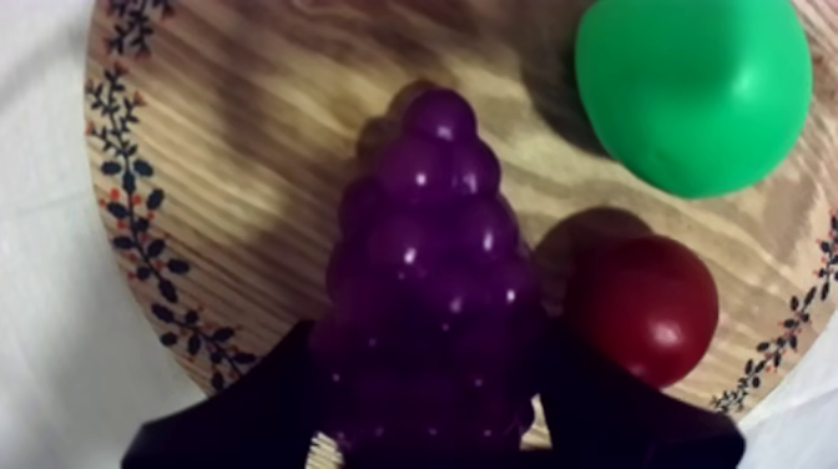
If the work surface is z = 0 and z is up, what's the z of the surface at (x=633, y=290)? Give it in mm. approx. 41mm
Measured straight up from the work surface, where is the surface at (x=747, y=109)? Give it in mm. approx. 63mm
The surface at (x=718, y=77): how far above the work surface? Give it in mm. approx. 62mm
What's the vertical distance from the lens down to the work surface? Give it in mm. approx. 148mm
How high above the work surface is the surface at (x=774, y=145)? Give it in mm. approx. 61mm
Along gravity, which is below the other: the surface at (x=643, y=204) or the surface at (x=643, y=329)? the surface at (x=643, y=204)
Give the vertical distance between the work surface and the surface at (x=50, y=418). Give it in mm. approx. 0mm
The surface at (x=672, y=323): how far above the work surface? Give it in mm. approx. 49mm
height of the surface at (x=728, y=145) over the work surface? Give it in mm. approx. 60mm
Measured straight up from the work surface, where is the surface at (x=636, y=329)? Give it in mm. approx. 46mm
